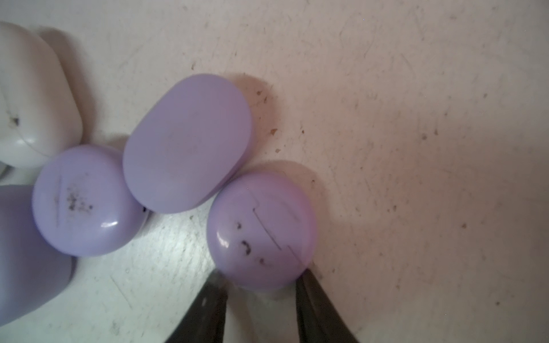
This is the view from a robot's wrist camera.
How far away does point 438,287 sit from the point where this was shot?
9.5cm

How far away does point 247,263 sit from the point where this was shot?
7.9cm

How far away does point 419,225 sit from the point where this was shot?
9.6cm

